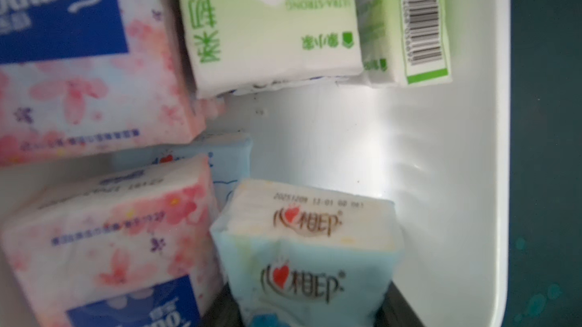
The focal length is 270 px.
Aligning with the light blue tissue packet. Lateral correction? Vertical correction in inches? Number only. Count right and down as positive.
-0.1, -1.2
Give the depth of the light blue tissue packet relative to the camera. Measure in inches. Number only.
2.6
